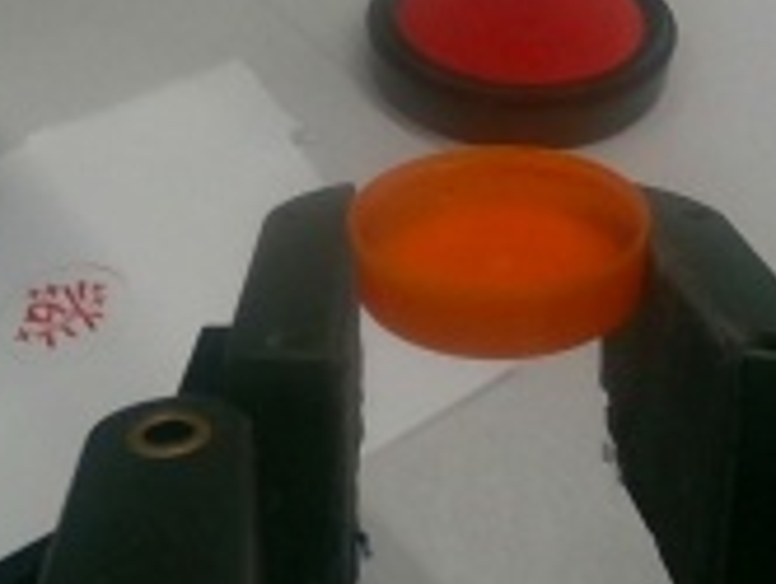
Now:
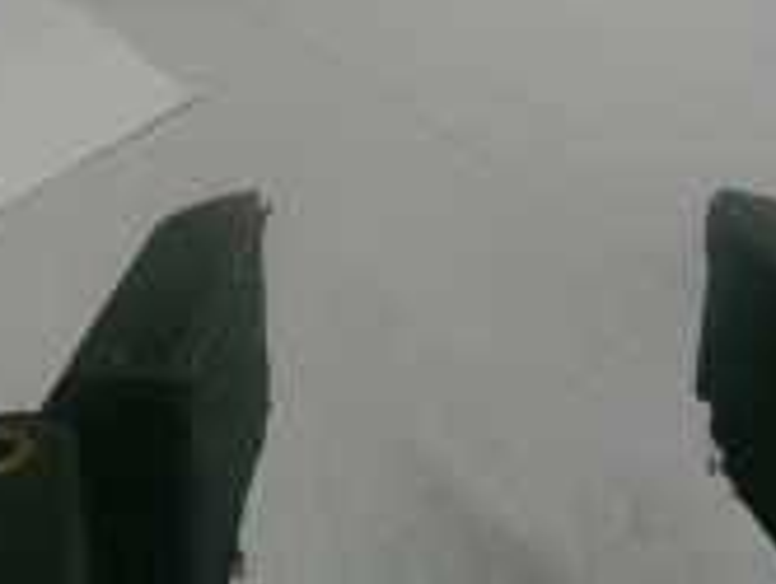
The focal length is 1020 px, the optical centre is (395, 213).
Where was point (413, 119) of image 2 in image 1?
out of view
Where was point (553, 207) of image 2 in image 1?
out of view
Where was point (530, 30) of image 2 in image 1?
out of view
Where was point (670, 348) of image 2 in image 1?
out of view
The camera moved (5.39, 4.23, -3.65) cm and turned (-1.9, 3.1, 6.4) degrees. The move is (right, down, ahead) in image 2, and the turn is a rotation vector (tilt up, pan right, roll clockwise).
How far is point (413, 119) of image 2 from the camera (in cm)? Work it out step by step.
Same point in image 1: out of view, so can't triangulate
Estimated depth ≈ 20.4 cm
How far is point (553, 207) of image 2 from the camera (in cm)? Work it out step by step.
Same point in image 1: out of view, so can't triangulate
Estimated depth ≈ 18.5 cm
